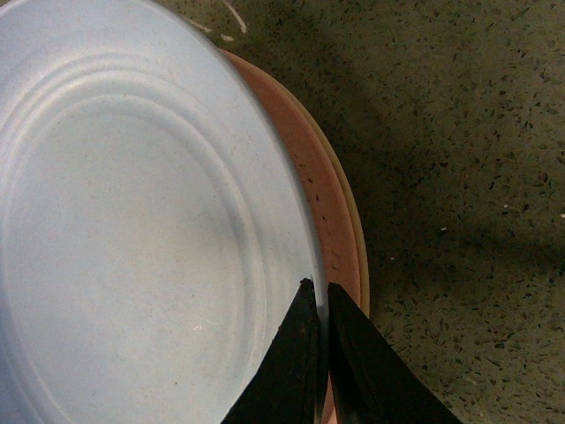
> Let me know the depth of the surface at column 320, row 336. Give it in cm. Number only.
8.1
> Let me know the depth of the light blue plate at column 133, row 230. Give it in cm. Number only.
14.0
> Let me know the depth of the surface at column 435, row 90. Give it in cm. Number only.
14.1
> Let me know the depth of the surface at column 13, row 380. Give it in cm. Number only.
17.1
